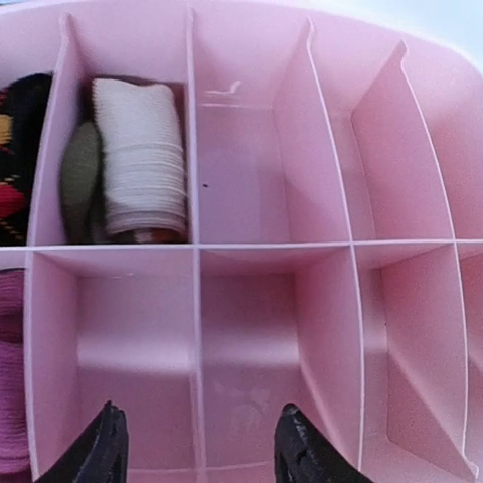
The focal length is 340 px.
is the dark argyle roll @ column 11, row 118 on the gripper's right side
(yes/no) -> No.
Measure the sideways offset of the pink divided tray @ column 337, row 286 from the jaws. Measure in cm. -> 5.9 cm right to line up with the pink divided tray @ column 337, row 286.
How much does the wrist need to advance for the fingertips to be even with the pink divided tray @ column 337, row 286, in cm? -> The pink divided tray @ column 337, row 286 is 5.4 cm ahead.
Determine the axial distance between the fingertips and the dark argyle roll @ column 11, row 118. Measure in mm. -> About 98 mm, forward only.
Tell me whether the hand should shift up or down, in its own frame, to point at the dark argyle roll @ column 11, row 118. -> In the gripper frame, pointing straight at the dark argyle roll @ column 11, row 118 requires the gripper to move up.
